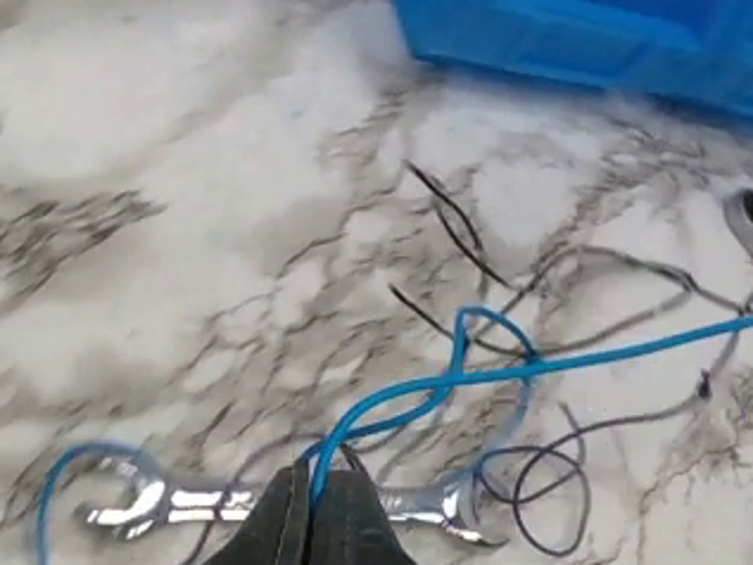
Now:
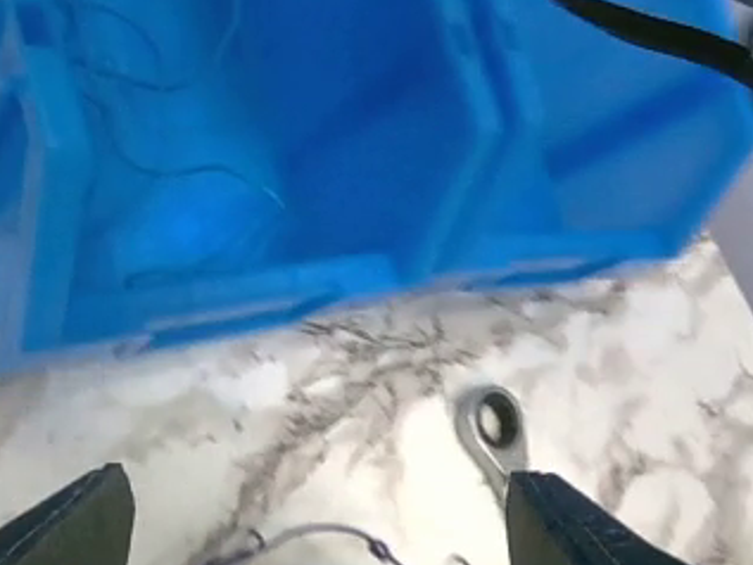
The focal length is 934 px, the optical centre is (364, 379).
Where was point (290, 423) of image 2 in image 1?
[606, 175]
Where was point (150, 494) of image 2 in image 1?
[517, 187]
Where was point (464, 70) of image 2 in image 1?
out of view
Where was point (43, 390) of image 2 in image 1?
[442, 100]
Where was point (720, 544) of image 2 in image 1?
out of view
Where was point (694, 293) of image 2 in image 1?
out of view
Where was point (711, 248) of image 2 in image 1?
out of view
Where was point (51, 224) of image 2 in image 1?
out of view
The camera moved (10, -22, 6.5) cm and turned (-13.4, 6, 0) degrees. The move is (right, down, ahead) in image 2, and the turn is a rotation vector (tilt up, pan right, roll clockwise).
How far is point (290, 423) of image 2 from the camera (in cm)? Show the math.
In image 1: (606, 175)
Lens distortion: small
Without the rotation = (606, 175) rotated by (13.4, -6, 0) degrees = (519, -63)
Parallax in y = -63 - 423 = -486 px
Pixels from centre = -63 - 379 = -442 px
Depth = (focal length * move down - pixels from centre * move ahead) / parallax = (934 * (-22) - (-442) * 6.5) / (-486) = (-20548 - (-2873)) / (-486) = -17675 / (-486) = 36.4 cm
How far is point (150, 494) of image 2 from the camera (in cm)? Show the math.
In image 1: (517, 187)
Lens distortion: small
Without the rotation = (517, 187) rotated by (13.4, -6, 0) degrees = (426, -53)
Parallax in y = -53 - 494 = -547 px
Pixels from centre = -53 - 379 = -432 px
Depth = (focal length * move down - pixels from centre * move ahead) / parallax = (934 * (-22) - (-432) * 6.5) / (-547) = (-20548 - (-2808)) / (-547) = -17740 / (-547) = 32.4 cm
